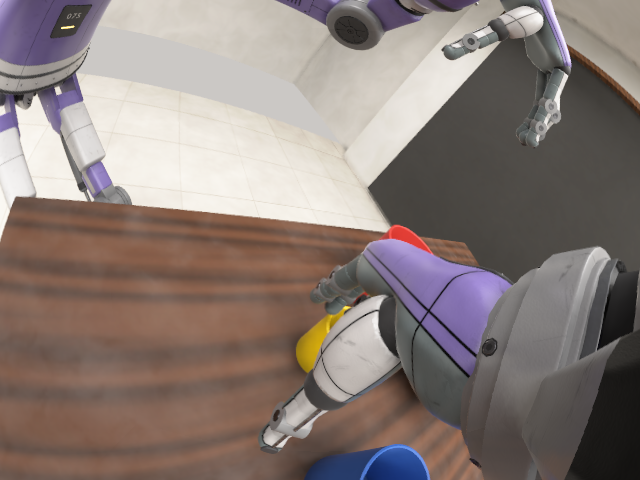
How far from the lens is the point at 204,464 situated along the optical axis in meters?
0.139

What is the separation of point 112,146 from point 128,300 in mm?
1479

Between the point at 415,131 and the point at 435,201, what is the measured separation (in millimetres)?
726

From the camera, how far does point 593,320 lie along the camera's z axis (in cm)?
2.6

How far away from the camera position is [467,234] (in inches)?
72.46

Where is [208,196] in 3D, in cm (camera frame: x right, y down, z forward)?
(-60.2, -23.5, 135.8)

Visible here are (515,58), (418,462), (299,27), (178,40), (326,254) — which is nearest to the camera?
(418,462)

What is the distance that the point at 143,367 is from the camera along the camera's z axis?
162 mm

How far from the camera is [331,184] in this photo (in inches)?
90.39

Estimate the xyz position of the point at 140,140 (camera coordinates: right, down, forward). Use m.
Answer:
(-1.071, -0.594, 1.283)

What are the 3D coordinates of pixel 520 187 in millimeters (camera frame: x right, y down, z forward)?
(1428, -374, 1524)

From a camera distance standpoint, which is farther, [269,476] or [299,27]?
[299,27]

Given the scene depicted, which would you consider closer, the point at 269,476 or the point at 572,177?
the point at 269,476

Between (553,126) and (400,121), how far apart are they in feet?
4.749

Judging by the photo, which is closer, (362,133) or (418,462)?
(418,462)

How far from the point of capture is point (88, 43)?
0.287 m

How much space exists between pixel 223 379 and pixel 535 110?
0.409m

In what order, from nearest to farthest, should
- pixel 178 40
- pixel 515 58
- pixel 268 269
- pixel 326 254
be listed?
1. pixel 268 269
2. pixel 326 254
3. pixel 515 58
4. pixel 178 40

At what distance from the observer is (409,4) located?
245 mm

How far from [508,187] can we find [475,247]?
1.697ft

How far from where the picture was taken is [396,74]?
257.1cm

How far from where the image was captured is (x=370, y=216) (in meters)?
2.343

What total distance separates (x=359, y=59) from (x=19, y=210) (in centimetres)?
378.9
